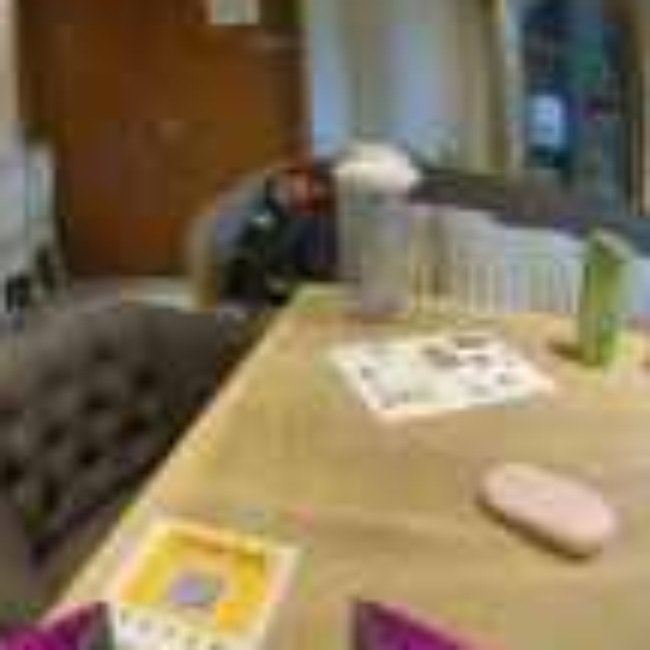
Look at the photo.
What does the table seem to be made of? It seems to be made of light-coloured wood.
how far the QR code seen at (207, 586) from the point at (21, 484) I'd say 43.2 cm.
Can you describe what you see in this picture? A wooden table holds a clear container with a white lid, a green cylinder, a pink rounded object, a sheet of small pictures and a yellow card, with dark padded seating and a brown door around it.
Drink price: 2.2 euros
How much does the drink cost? The drink costs 2.2 euros.
What's the distance between the wooden table seen at (388, 490) and the grey jug seen at (370, 231)? It comes to 32.1 cm.
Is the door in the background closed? Yes, it's closed.
